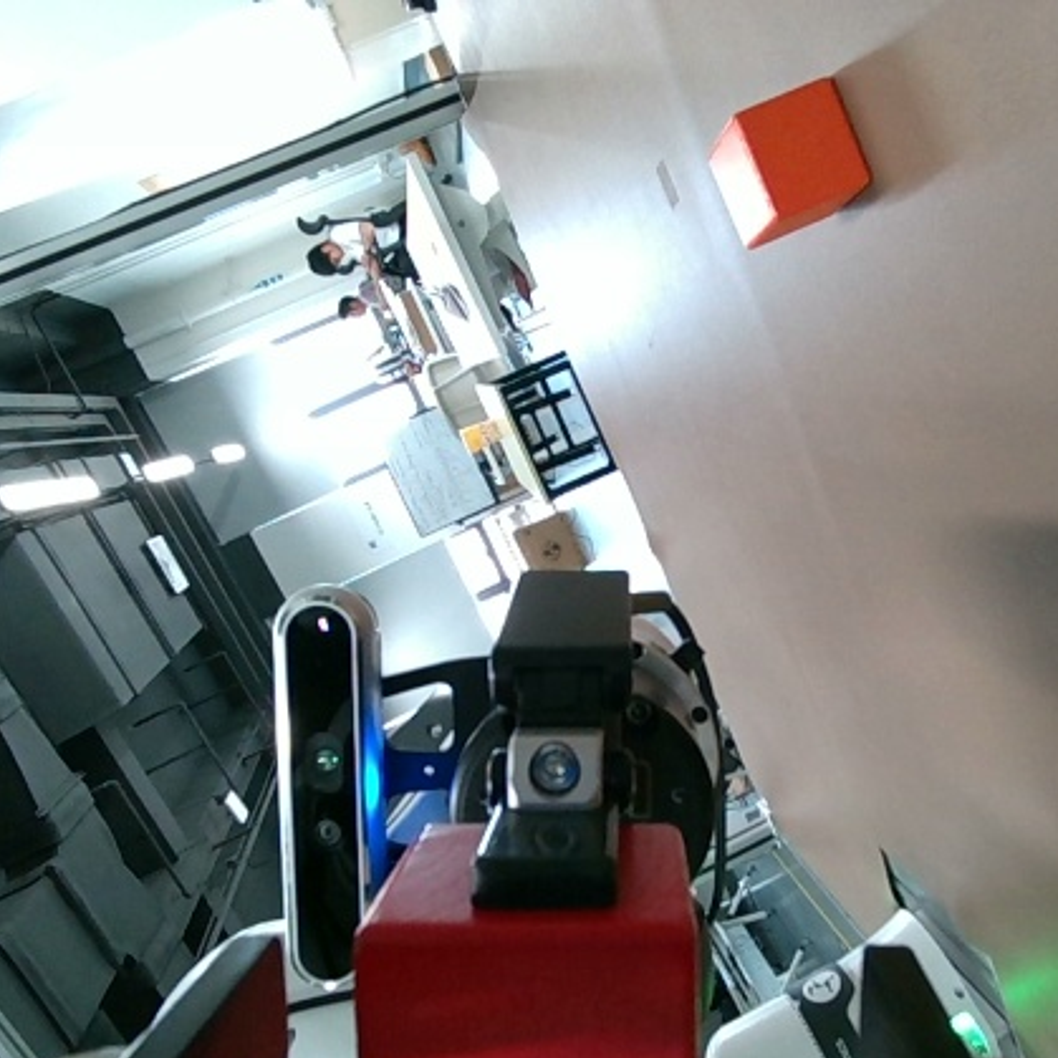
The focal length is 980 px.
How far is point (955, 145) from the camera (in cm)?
36.4
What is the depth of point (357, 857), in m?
0.312
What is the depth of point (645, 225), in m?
0.764
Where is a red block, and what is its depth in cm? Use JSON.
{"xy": [531, 1034], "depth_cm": 17.3}
